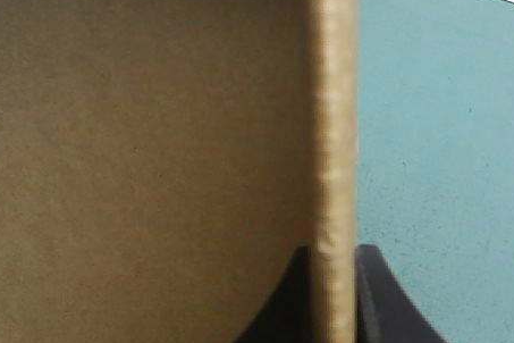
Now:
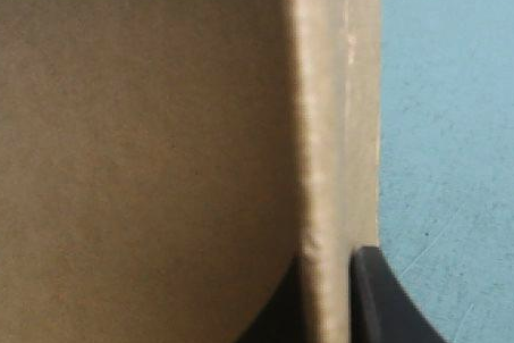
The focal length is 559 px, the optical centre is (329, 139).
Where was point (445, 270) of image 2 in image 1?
hidden
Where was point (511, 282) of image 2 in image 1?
hidden
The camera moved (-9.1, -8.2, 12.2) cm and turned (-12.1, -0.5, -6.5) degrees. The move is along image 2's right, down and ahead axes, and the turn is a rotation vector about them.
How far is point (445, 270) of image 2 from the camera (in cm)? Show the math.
In image 1: hidden, so can't triangulate
Depth by eye ≈ 34.5 cm
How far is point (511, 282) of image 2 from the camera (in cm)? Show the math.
In image 1: hidden, so can't triangulate
Depth by eye ≈ 34.9 cm
